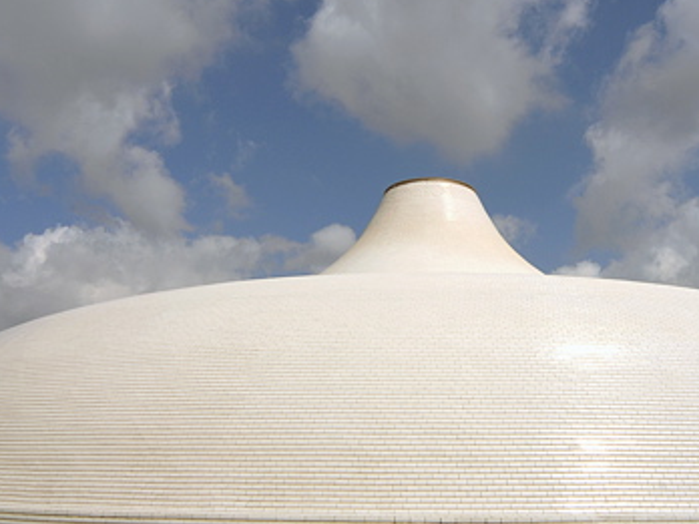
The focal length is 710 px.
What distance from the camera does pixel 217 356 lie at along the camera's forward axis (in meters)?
10.8

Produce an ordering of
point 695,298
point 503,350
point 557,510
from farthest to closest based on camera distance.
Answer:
point 695,298 → point 503,350 → point 557,510

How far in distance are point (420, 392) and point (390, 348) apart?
0.99m

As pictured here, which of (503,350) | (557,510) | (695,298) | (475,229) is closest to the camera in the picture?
(557,510)

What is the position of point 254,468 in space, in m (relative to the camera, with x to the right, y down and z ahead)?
(-1.16, 2.58, 9.14)

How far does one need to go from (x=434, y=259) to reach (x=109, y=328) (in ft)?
29.2

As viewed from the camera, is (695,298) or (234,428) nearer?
(234,428)

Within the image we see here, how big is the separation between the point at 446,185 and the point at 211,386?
41.6 feet

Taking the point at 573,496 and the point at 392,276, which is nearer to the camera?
the point at 573,496

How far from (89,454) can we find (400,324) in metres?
4.62

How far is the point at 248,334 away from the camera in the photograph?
1114 cm

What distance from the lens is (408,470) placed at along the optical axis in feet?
28.6

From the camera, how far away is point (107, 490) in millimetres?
9671

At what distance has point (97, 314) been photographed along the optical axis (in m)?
13.6

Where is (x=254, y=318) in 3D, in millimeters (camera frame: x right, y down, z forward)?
(-1487, 899, 11607)

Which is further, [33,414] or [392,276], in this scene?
[392,276]

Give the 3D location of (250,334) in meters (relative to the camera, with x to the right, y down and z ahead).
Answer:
(-1.48, 1.11, 11.13)

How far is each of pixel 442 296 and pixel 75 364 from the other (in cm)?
588

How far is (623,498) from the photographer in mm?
8335

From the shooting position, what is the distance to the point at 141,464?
9.71 metres

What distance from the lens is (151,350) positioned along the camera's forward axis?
11.4 metres

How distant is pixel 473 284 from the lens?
12.3m

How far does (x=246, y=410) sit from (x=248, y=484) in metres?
1.07
